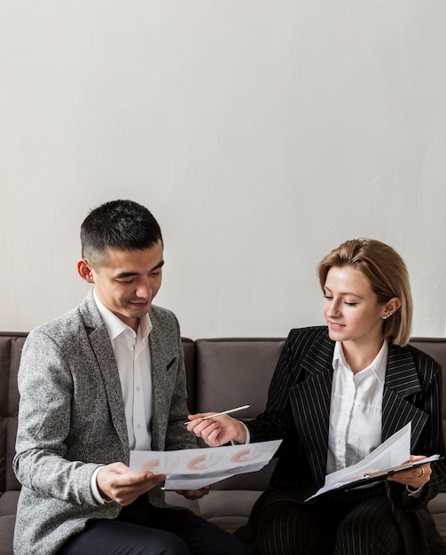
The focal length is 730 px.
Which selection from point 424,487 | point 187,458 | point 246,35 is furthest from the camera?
point 246,35

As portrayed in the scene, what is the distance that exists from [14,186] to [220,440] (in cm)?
115

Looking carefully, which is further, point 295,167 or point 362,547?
point 295,167

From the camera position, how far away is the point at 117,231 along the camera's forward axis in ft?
5.38

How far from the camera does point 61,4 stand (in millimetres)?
2375

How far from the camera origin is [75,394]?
1642mm

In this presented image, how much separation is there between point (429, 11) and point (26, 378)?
5.88 feet

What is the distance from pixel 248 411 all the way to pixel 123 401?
658 millimetres

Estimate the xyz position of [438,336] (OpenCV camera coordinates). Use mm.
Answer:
(768, 210, 2600)

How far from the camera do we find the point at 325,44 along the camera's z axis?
2.44m

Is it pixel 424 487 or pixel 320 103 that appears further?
pixel 320 103

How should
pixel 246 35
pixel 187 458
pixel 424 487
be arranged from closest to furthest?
pixel 187 458 < pixel 424 487 < pixel 246 35

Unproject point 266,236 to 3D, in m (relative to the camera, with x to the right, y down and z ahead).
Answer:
(0.15, -0.14, 2.51)

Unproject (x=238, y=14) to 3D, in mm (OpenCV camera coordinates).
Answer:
(50, -870, 2414)

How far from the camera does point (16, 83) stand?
2.39 m

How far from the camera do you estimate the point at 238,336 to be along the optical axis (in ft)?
8.39

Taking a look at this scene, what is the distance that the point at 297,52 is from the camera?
8.01 feet

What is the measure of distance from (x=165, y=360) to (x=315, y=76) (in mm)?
1166

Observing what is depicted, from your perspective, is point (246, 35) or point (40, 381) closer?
point (40, 381)

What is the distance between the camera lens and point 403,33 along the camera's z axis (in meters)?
2.45

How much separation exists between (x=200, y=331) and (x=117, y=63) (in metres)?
0.94

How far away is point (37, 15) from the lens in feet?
7.79

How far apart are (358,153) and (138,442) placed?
1285 millimetres
